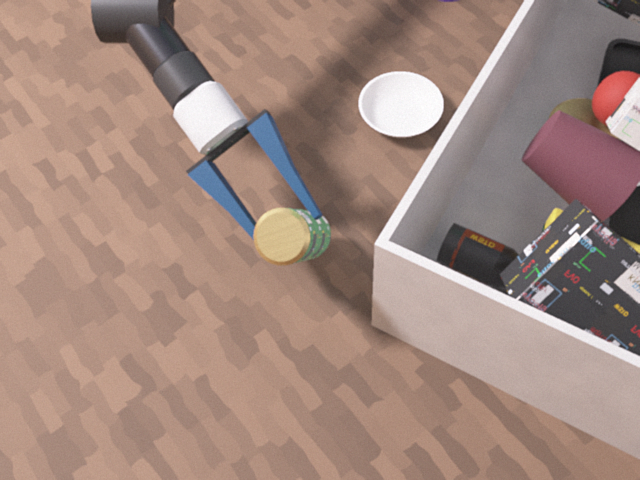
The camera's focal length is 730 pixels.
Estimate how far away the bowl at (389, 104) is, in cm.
88.8
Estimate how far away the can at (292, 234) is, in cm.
66.2
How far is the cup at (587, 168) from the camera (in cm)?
73.0
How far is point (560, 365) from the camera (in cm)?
62.7
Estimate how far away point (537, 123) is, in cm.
89.8
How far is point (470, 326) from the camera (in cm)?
65.7
